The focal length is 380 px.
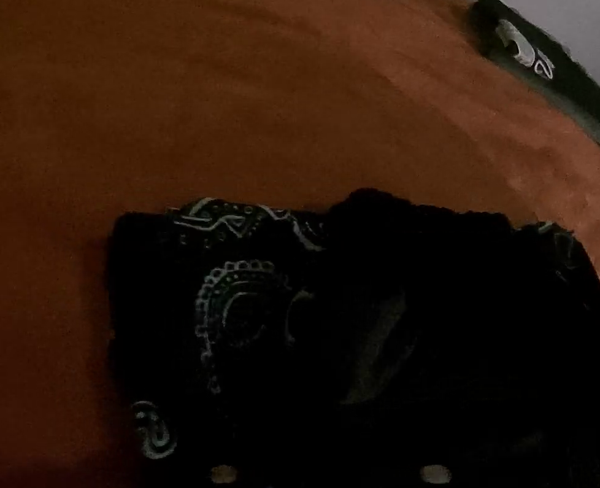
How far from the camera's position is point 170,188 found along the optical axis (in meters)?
0.17

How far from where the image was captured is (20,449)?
0.320 ft

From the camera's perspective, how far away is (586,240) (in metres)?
0.30

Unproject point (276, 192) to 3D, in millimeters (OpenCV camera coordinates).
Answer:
(-12, -26, 190)

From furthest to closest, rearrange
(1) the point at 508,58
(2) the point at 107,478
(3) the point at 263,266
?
(1) the point at 508,58
(3) the point at 263,266
(2) the point at 107,478

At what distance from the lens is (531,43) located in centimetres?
46.8

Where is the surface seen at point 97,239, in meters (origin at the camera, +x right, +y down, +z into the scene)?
(-0.089, -0.005, 0.149)

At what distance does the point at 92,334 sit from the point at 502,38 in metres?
0.58

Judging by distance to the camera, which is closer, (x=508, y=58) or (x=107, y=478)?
(x=107, y=478)

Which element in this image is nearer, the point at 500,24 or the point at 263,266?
the point at 263,266

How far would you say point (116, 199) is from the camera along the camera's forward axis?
159mm

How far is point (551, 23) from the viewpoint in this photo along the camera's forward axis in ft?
2.96

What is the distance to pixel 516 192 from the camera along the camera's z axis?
28.0cm

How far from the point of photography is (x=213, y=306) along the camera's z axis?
139 millimetres

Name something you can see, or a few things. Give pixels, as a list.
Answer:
- orange blanket [148, 102]

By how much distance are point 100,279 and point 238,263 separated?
6.0cm
